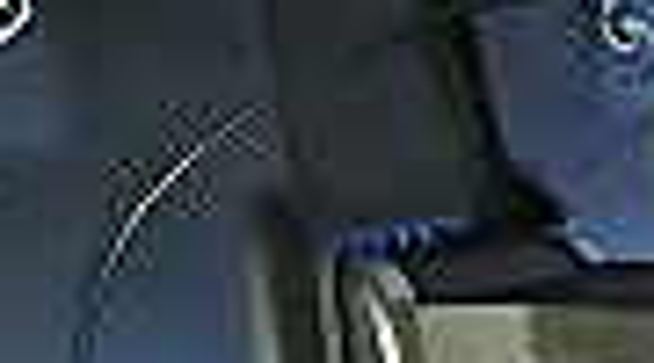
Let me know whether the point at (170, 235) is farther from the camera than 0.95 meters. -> No.
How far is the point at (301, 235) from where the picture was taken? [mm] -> Approx. 433 millimeters.
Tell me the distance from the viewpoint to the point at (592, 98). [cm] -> Approx. 59 centimeters.
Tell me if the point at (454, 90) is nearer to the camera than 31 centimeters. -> No.
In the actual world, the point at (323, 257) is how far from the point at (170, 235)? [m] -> Approx. 0.10 meters.
